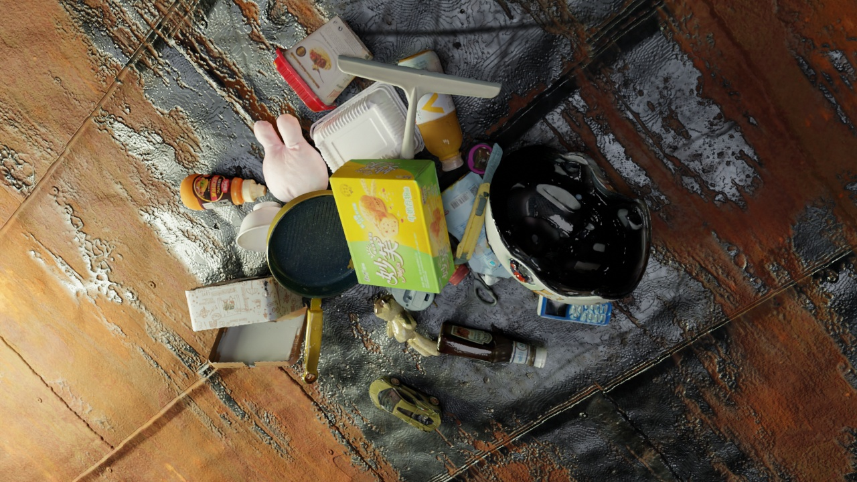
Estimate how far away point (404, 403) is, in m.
1.20
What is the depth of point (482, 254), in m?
1.03
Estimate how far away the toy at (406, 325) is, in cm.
114.4
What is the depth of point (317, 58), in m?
0.91
